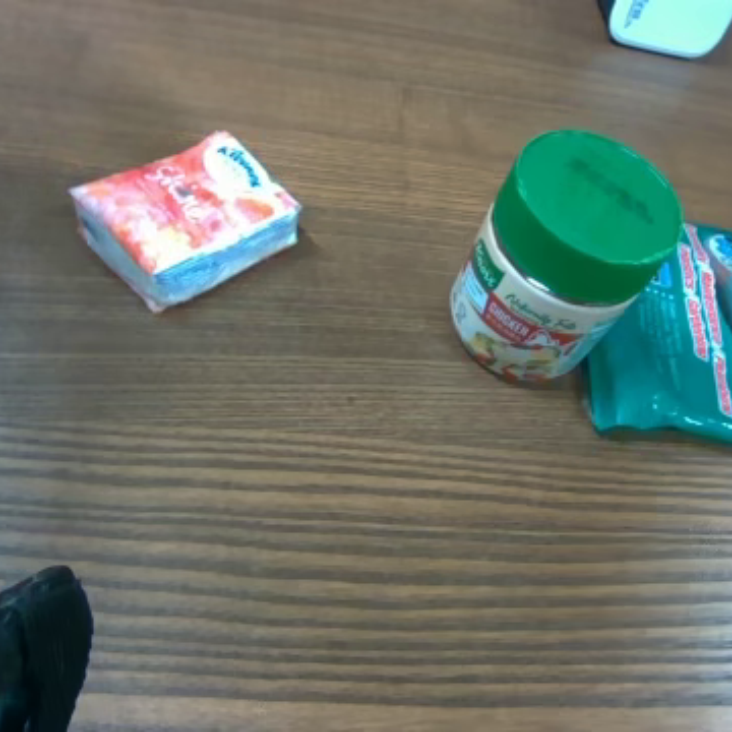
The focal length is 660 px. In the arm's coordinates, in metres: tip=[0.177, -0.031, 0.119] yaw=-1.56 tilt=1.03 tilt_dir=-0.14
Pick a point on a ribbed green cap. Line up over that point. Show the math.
Ribbed green cap: at (588, 210)
Going straight down, the gripper lands at: (319, 692)
Gap right in the picture ≈ 0.071 m
Gap up in the picture ≈ 0.146 m
Picture right, in the arm's axes = (cos(yaw), sin(yaw)) = (cos(-1.56), sin(-1.56)) = (0.011, -1.000)
Picture up, in the arm's axes = (-sin(yaw), cos(yaw)) = (1.000, 0.011)
Move = gap right × picture right + gap up × picture up = 0.071 × (0.011, -1.000) + 0.146 × (1.000, 0.011) = (0.147, -0.069) m
Target = tip + move = (0.177, -0.031) + (0.147, -0.069) = (0.324, -0.100) m
Length of the move = √(0.147² + (-0.069)²) = 0.162 m
Lined up before moving (within 0.02 m)? 0.162 ≥ 0.02, so no
